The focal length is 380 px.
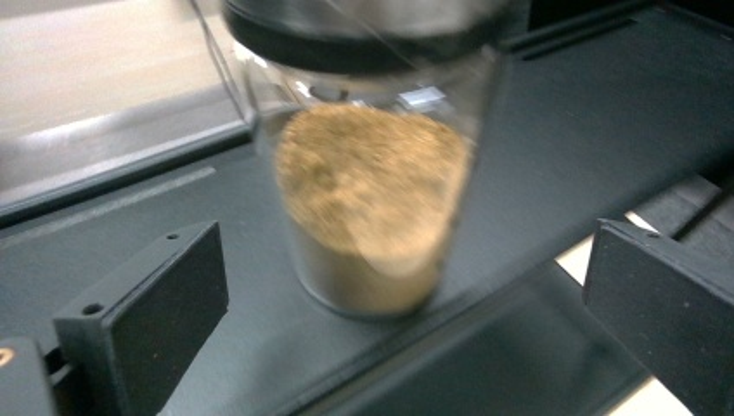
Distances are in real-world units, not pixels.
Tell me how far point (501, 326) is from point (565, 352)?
71 millimetres

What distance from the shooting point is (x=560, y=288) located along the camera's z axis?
0.47 m

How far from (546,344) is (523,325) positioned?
0.098ft

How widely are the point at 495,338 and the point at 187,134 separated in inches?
65.15

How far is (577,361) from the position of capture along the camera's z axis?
0.41 m

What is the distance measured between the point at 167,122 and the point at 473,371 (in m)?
1.81

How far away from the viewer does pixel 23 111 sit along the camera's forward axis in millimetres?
1547

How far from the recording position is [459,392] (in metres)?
0.39

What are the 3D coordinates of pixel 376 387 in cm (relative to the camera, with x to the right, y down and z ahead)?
(1.0, 18.7, 39.1)

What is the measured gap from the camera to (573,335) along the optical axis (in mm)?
425

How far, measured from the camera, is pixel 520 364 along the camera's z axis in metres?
0.41

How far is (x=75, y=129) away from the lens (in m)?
1.72

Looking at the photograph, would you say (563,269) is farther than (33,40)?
No

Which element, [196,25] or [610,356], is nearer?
[610,356]

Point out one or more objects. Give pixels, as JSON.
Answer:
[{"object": "dark shelf", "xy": [561, 129]}, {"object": "jar", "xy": [373, 200]}]

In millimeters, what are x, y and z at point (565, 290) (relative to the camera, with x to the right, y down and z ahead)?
(246, 102, 464)

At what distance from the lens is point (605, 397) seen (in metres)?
0.38
